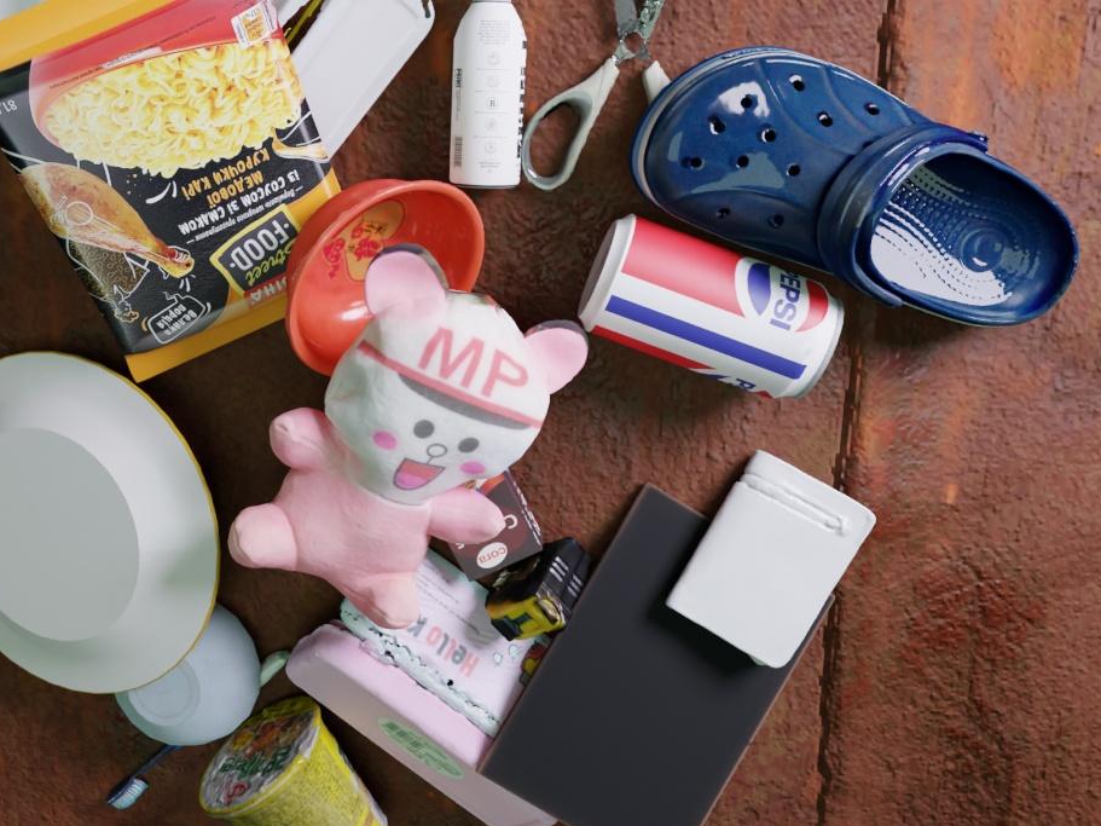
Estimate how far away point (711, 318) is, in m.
0.59
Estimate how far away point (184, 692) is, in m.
0.72
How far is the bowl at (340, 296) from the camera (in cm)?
63.2
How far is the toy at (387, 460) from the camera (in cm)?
62.9
